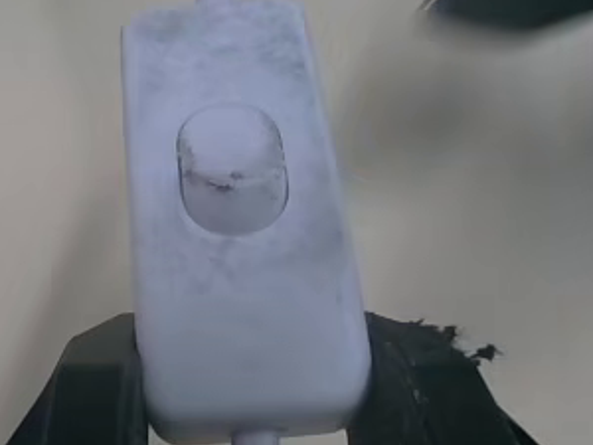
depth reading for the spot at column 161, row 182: 0.086 m
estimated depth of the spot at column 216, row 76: 0.094 m
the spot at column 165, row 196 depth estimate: 0.085 m
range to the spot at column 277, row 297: 0.082 m
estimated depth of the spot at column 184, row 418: 0.078 m
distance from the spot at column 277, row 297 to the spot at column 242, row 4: 0.040 m
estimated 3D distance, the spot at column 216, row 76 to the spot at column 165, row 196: 0.018 m
